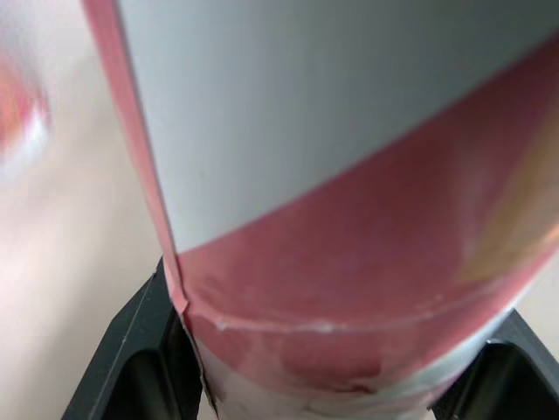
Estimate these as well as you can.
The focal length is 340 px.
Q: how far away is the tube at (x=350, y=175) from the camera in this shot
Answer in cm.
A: about 5.2 centimetres
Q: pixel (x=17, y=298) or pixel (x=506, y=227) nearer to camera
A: pixel (x=506, y=227)
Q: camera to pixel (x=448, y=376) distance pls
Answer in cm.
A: about 6.2 centimetres
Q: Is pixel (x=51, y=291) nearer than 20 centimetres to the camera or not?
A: yep
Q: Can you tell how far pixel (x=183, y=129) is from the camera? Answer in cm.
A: about 5.5 centimetres
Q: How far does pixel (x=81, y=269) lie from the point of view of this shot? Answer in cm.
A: about 12.9 centimetres
